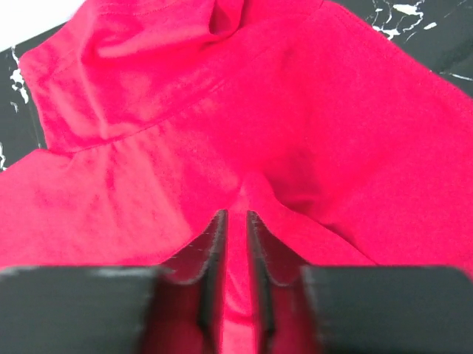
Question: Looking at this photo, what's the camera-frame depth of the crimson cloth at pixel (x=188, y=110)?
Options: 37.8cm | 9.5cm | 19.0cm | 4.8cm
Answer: 19.0cm

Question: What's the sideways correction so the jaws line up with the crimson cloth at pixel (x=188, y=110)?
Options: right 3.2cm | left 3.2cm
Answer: left 3.2cm

